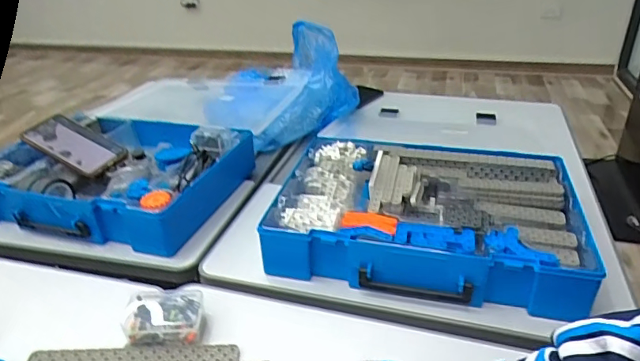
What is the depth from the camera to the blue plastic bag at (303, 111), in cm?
98.0
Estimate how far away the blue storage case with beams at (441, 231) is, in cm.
61.5
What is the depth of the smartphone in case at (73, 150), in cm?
74.0
